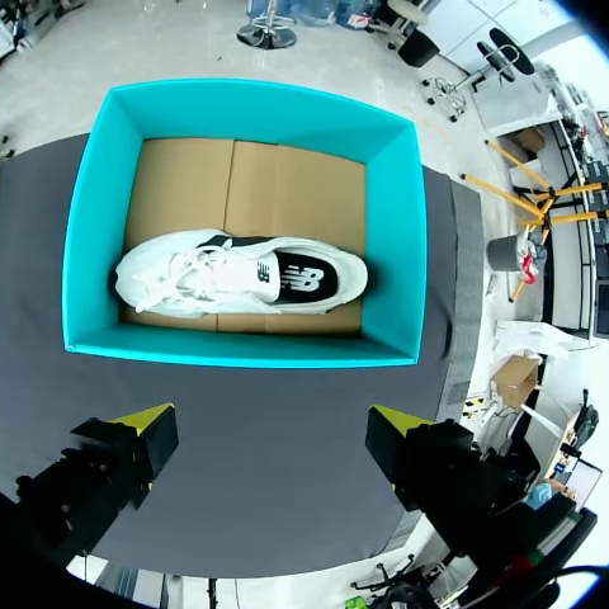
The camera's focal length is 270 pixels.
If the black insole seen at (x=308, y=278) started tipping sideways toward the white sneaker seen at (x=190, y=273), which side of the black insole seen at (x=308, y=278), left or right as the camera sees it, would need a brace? left
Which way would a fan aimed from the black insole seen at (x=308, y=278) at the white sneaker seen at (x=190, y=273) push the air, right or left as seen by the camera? left
